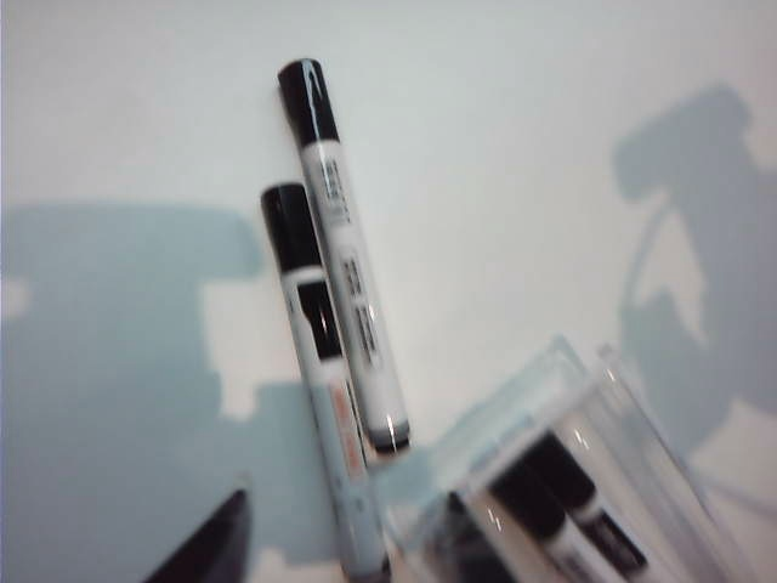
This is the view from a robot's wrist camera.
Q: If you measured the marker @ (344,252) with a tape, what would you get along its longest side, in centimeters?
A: 14.3 centimeters
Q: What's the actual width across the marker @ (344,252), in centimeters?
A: 1.6 centimeters
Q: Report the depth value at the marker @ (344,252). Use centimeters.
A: 19.7 centimeters
